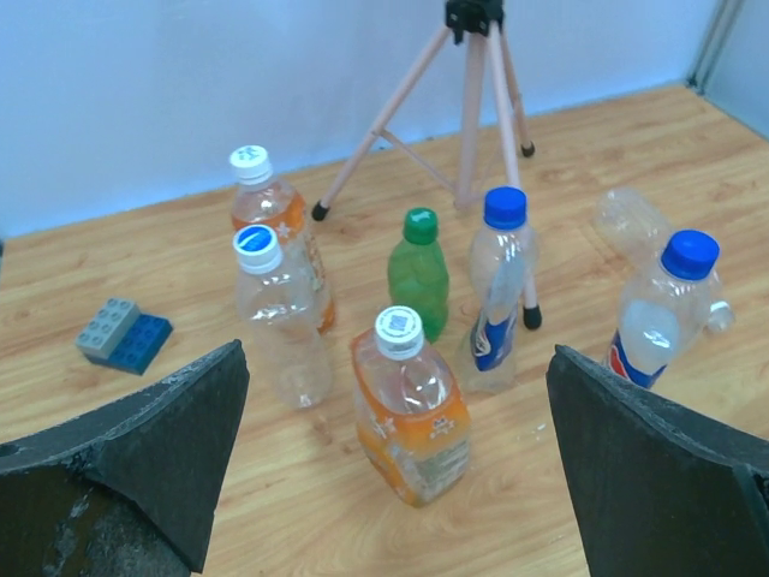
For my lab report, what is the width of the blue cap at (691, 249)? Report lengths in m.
0.029 meters.
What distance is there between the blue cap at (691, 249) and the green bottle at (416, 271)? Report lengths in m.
0.231 meters.
